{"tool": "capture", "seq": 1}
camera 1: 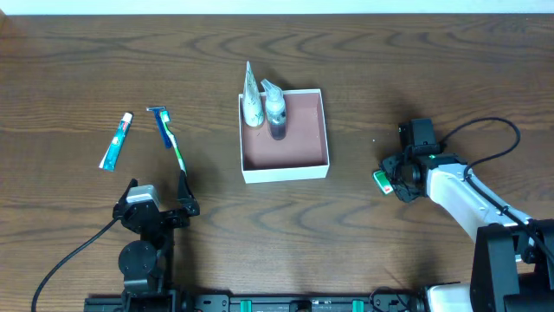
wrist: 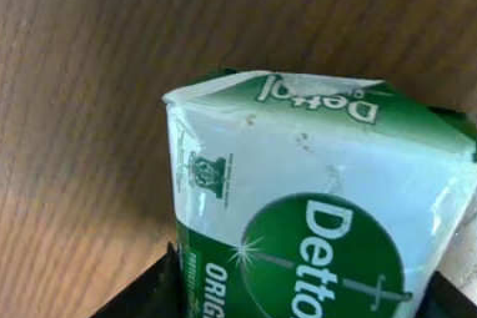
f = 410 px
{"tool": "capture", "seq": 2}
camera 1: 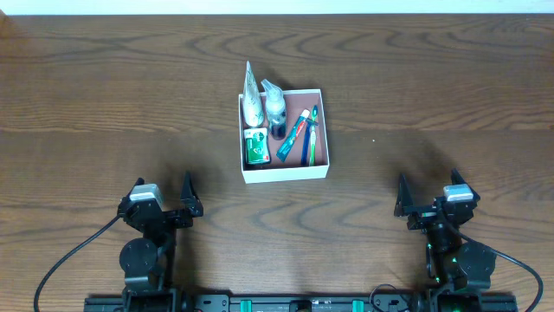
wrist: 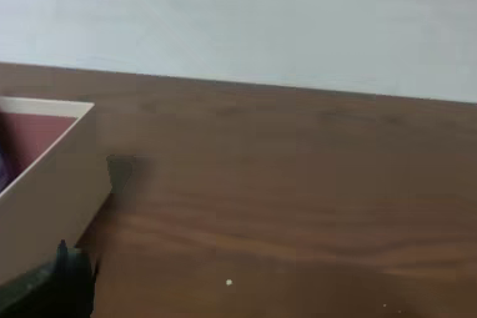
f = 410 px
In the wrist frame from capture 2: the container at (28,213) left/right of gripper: Left.
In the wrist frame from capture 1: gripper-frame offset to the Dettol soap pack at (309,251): 3 millimeters right, 24 millimeters up and 17 millimeters back.
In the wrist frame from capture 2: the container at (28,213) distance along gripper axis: 142 millimeters.
